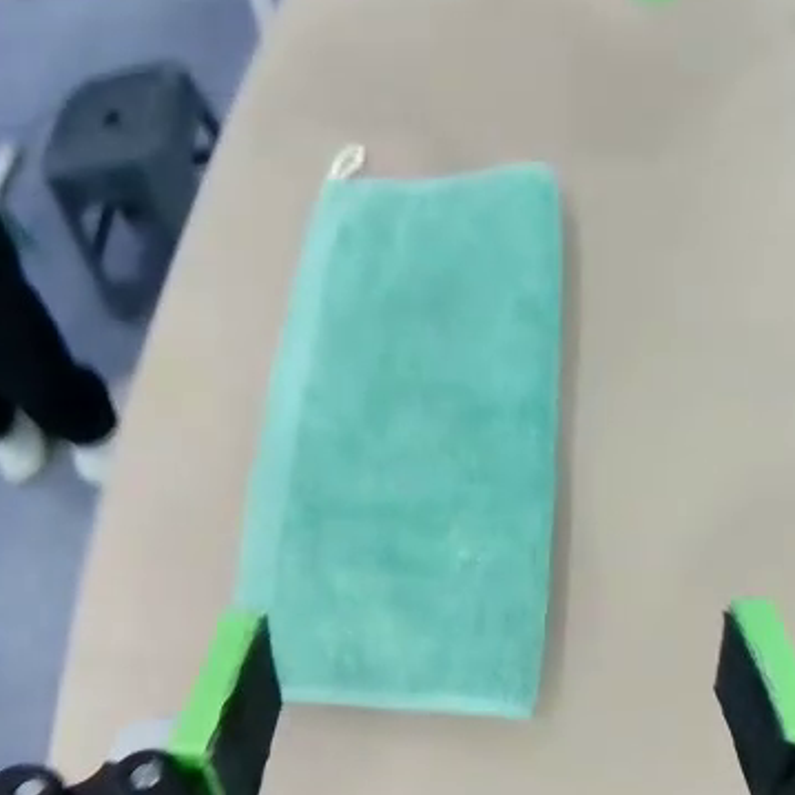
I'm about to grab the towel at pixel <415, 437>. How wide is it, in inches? 6.9
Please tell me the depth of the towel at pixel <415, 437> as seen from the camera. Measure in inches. 18.4
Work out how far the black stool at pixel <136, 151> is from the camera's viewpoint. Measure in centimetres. 122.0
